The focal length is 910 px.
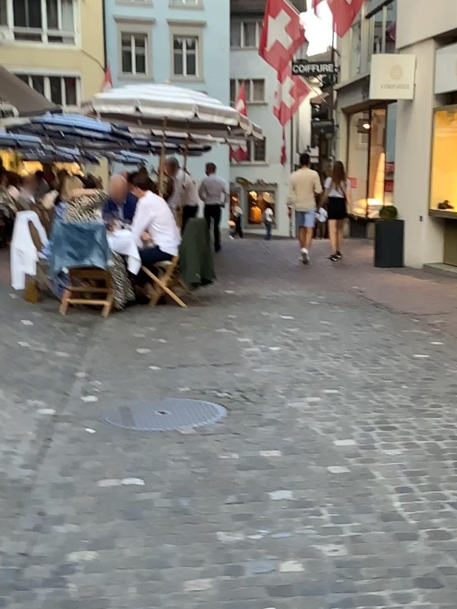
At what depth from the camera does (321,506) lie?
3.66 m

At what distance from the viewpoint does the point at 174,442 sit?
455 centimetres

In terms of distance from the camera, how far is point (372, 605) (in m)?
2.79

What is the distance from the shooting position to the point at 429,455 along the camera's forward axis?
4.31m

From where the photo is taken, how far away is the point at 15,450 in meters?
4.40
